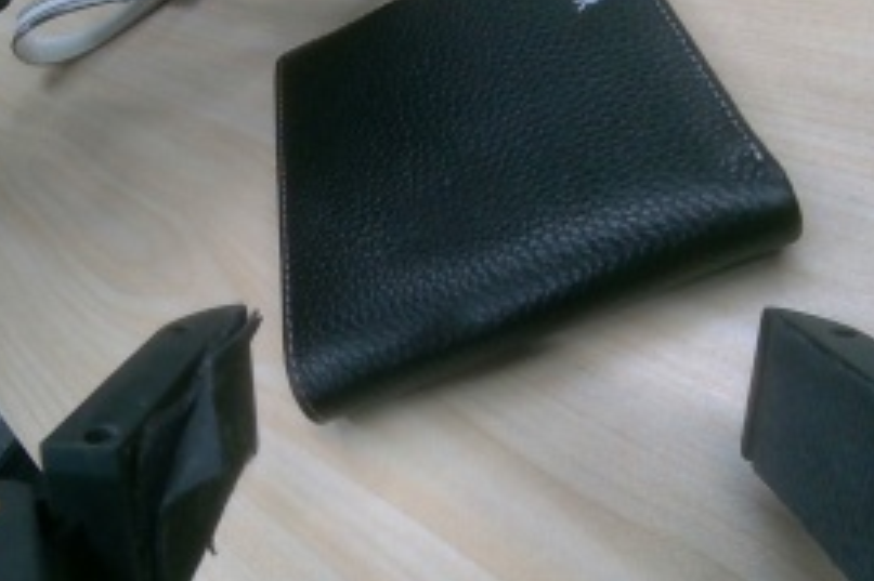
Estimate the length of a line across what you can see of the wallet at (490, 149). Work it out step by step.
Real size ≈ 10.0 cm
Opposite edges: (281, 230), (705, 67)
Size in pixels = sqrt((705 - 281)^2 + (230 - 67)^2) = 454 px
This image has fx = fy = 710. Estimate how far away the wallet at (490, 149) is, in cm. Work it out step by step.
Distance = focal length * real size / size in pixels = 710 * 10.0 / 454 = 15.6 cm
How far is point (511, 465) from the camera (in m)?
0.137
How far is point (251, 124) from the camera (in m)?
0.222
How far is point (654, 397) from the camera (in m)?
0.130
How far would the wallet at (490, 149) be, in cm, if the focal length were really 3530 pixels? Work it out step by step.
Distance = focal length * real size / size in pixels = 3530 * 10.0 / 454 = 77.8 cm
